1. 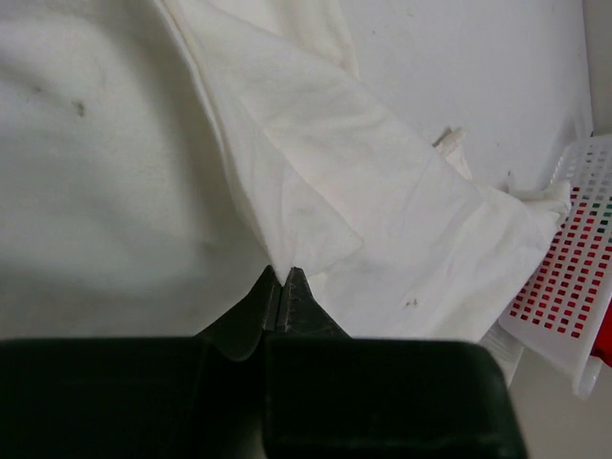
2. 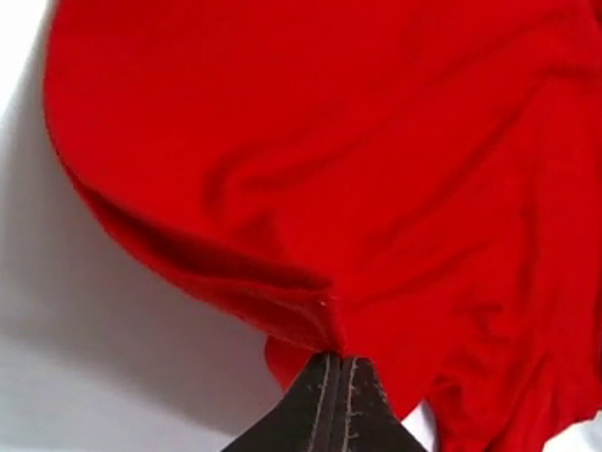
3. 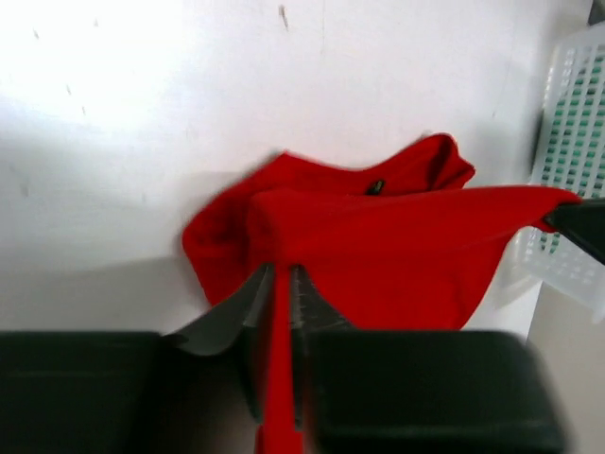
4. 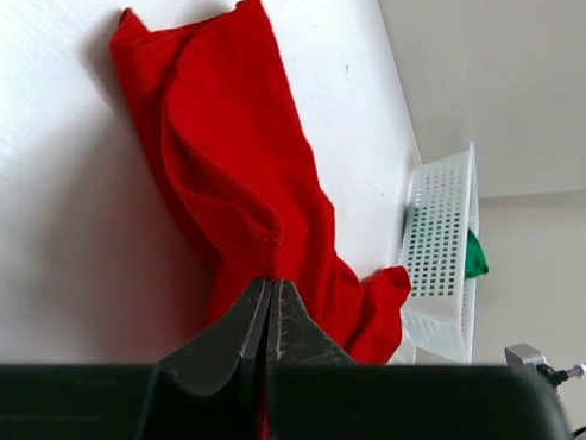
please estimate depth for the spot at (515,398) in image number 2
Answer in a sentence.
The camera sees the spot at (515,398) in image number 2 at a depth of 422 millimetres.

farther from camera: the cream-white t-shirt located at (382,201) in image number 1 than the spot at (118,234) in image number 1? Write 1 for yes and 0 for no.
1

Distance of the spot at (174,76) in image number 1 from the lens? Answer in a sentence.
The range from the camera to the spot at (174,76) in image number 1 is 131 millimetres.

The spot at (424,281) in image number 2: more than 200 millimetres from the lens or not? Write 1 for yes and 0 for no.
1

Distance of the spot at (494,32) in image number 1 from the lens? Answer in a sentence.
Looking through the camera, the spot at (494,32) in image number 1 is about 293 millimetres away.

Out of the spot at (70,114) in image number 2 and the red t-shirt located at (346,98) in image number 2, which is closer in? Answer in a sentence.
Looking at the spot at (70,114) in image number 2 and the red t-shirt located at (346,98) in image number 2, the camera sits closer to the spot at (70,114) in image number 2.

